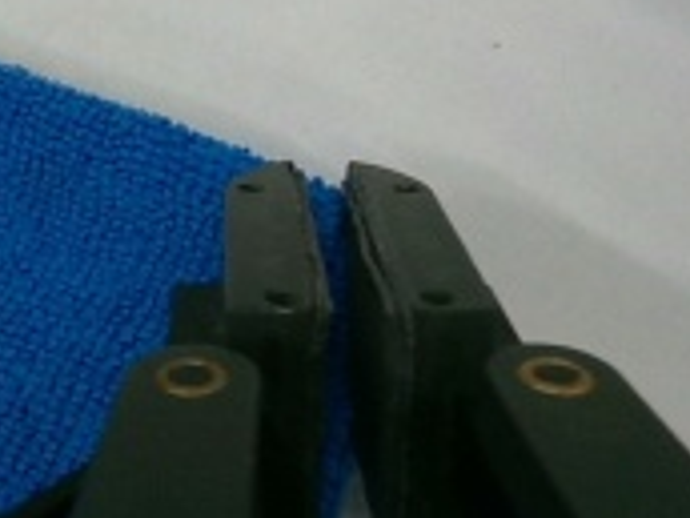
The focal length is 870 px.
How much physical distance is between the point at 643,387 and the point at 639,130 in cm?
3.6

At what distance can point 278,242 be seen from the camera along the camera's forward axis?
0.087m

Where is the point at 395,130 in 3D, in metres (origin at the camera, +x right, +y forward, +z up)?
(0.007, 0.130, 0.019)

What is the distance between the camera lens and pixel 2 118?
0.118 meters

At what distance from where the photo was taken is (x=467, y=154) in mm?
127

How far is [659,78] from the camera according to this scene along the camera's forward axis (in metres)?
0.128

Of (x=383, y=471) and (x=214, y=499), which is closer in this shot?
(x=214, y=499)

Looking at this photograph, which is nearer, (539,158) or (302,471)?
(302,471)

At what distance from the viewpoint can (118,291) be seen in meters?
0.105

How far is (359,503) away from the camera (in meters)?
0.095

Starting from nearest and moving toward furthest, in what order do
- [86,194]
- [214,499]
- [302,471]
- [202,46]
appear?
1. [214,499]
2. [302,471]
3. [86,194]
4. [202,46]

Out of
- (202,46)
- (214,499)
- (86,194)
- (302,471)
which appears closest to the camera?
(214,499)

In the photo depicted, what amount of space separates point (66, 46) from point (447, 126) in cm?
6.8

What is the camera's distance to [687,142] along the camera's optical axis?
0.405 ft

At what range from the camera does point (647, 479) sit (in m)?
0.063

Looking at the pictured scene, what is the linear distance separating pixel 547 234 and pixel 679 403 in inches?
1.03

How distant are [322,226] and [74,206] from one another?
0.111 ft

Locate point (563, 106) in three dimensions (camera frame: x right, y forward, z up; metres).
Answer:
(0.031, 0.128, 0.022)

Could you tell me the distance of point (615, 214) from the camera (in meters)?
0.121

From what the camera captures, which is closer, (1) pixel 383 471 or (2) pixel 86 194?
(1) pixel 383 471

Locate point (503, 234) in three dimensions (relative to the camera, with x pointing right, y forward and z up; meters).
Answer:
(0.021, 0.121, 0.004)

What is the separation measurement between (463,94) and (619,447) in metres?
0.075

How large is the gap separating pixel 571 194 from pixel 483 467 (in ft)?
0.194
